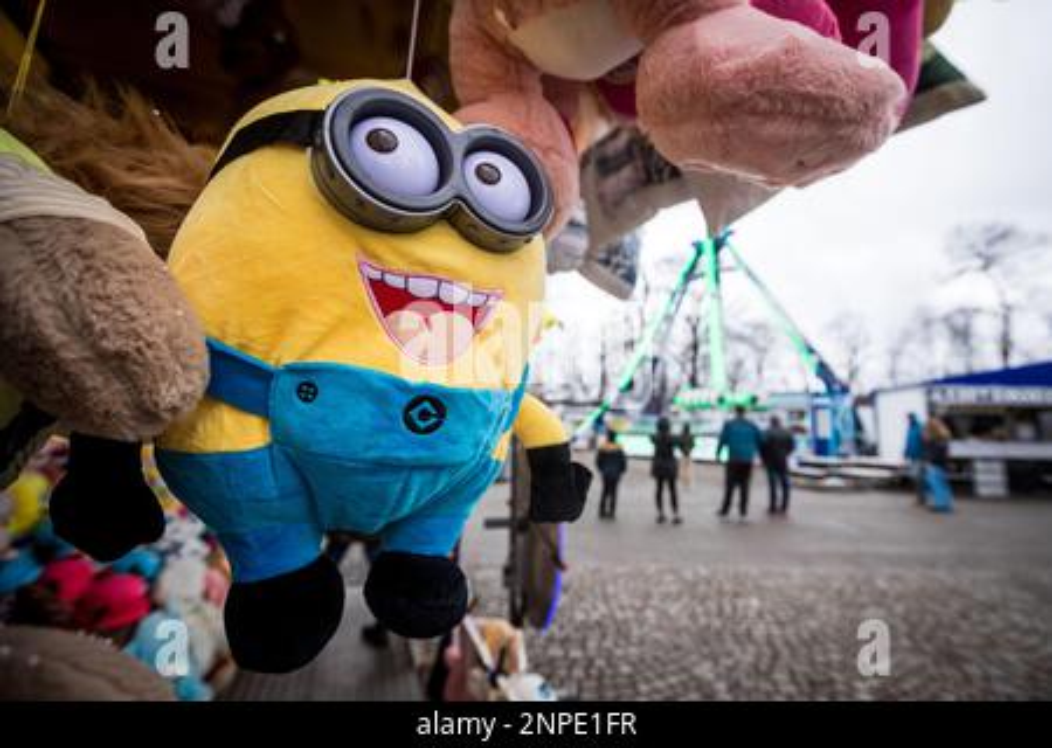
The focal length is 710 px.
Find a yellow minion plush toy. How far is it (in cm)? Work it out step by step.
Pixel: (349, 363)
Edge pixels: (260, 667), (424, 101)
Apparent span = √((424 - 260)² + (667 - 101)²) = 589 px
Physical span ≈ 40.1 cm
Depth = focal length × physical span / apparent span = 710 × 40.1 / 589 = 48.3 cm
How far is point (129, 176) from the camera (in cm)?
56.3
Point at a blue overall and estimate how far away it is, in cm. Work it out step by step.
Pixel: (340, 459)
Edge pixels: (167, 478), (494, 445)
Apparent span = √((494 - 167)² + (478 - 445)²) = 329 px
Physical span ≈ 22.4 cm
Depth = focal length × physical span / apparent span = 710 × 22.4 / 329 = 48.3 cm
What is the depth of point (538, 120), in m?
0.691
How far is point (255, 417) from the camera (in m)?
0.477
